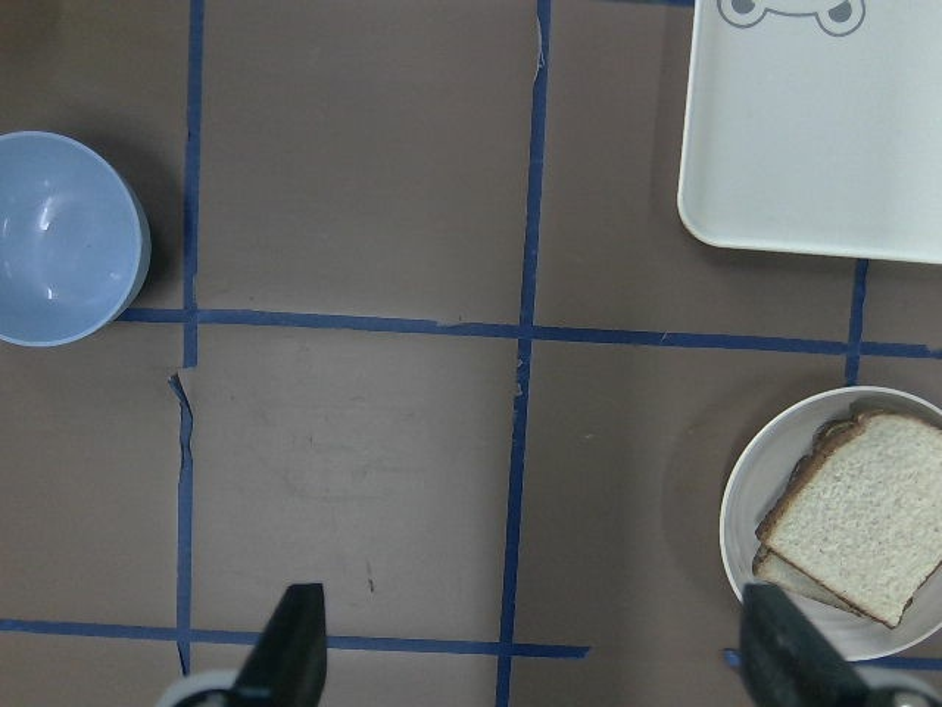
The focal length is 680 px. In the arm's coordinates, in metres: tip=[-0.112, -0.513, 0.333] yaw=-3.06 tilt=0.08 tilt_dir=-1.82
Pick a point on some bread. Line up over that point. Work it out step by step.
Bread: at (855, 522)
Where the gripper would land: (484, 418)
Gap right in the image ~ 0.256 m
Gap up in the image ~ -0.074 m
Image right, in the arm's axes = (cos(yaw), sin(yaw)) = (cos(-3.06), sin(-3.06)) = (-0.997, -0.082)
Image up, in the arm's axes = (-sin(yaw), cos(yaw)) = (0.082, -0.997)
Move = gap right * image right + gap up * image up = 0.256 * (-0.997, -0.082) + (-0.074) * (0.082, -0.997) = (-0.261, 0.053) m
Goal = tip + move = (-0.112, -0.513) + (-0.261, 0.053) = (-0.373, -0.460) m
Length of the move = sqrt((-0.261)**2 + 0.053**2) = 0.266 m
Already lined up (within 0.02 m)? 0.266 >= 0.02, so no
